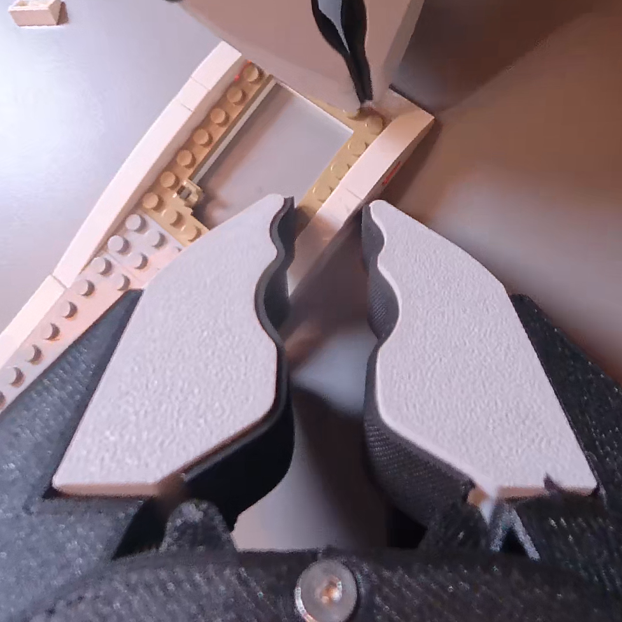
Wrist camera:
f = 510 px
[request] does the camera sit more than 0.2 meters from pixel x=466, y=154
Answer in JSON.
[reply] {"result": false}
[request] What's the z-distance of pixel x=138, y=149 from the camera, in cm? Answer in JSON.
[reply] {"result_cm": 15}
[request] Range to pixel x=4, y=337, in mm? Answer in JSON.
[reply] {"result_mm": 161}
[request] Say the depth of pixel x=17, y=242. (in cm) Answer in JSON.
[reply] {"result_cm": 17}
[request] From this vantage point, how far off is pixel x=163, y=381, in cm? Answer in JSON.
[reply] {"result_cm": 8}
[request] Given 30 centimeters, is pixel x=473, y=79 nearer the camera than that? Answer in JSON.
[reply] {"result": true}
